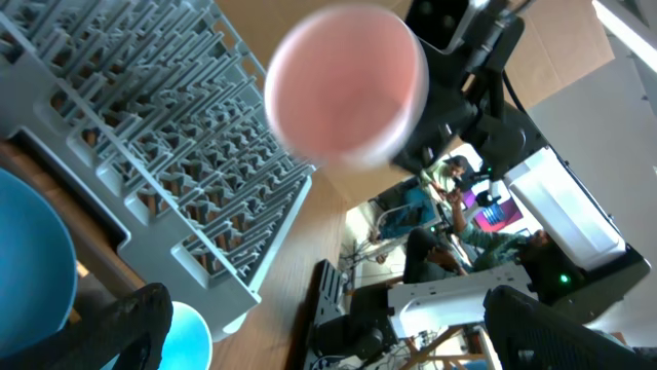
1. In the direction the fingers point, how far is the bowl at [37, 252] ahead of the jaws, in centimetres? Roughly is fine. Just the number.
16
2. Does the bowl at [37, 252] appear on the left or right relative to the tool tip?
left
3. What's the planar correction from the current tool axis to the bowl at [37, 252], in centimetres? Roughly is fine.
left 25; down 10
